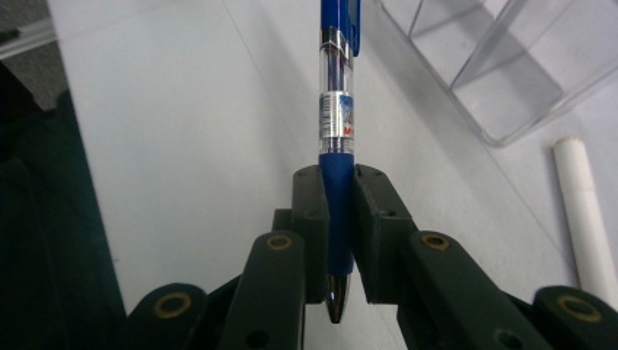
Input: Along the optical axis, what's the offset from the blue pen seen at (x=335, y=115) to the box seen at (x=503, y=66)?
1. 9.9 centimeters
2. 5.5 centimeters
Output: 1
Input: Which sits in front relative to the camera, pixel (x=290, y=254) or pixel (x=305, y=126)?
1. pixel (x=305, y=126)
2. pixel (x=290, y=254)
Output: 2
Input: Need to know the nearer one: pixel (x=359, y=257) or pixel (x=507, y=161).
1. pixel (x=359, y=257)
2. pixel (x=507, y=161)
Output: 1
Input: Less than 14 centimeters from the camera: is that where pixel (x=334, y=155) is?
1. Yes
2. No
Output: 1
Input: Of the two, pixel (x=589, y=64) and pixel (x=462, y=235), which one is farther back?
1. pixel (x=589, y=64)
2. pixel (x=462, y=235)
Output: 1
